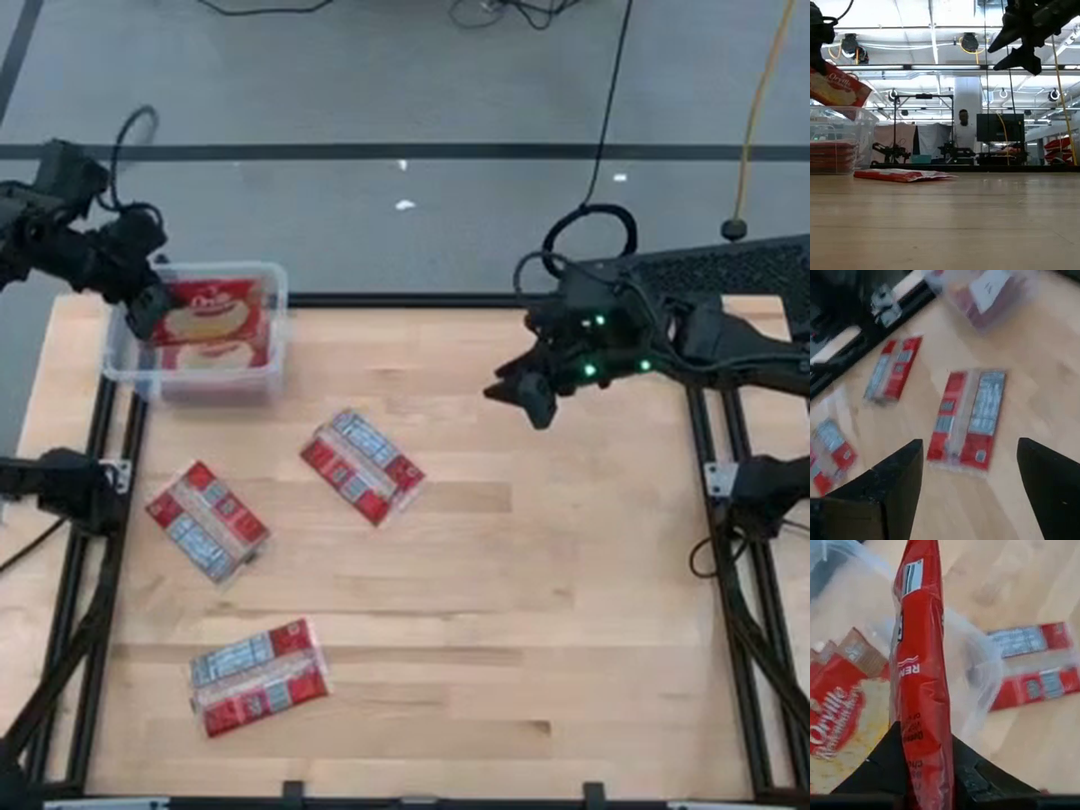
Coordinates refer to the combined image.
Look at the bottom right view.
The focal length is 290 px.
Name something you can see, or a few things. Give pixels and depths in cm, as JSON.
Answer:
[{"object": "bag", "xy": [921, 694], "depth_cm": 8.1}]

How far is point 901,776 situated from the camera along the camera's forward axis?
0.065 meters

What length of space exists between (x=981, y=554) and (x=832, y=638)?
26.1 cm

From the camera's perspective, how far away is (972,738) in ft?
1.263

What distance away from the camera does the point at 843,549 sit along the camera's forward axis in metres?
0.217

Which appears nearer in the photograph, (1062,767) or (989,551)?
(1062,767)

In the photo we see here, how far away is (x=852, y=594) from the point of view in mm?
365

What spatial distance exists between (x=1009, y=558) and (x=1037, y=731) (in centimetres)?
26.3

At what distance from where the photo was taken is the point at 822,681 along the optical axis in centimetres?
22.6

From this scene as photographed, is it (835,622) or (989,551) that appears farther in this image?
(989,551)

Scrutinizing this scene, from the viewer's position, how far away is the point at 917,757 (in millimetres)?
73

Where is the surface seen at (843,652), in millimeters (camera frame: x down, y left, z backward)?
(-19, 86, -238)

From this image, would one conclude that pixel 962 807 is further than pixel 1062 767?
No

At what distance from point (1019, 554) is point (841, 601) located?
29.2 centimetres

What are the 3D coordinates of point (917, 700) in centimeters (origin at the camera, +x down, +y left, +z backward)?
(0.7, 0.8, -8.1)

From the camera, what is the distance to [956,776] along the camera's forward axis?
0.069 meters

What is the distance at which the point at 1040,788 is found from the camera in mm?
407

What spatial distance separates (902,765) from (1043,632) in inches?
16.95
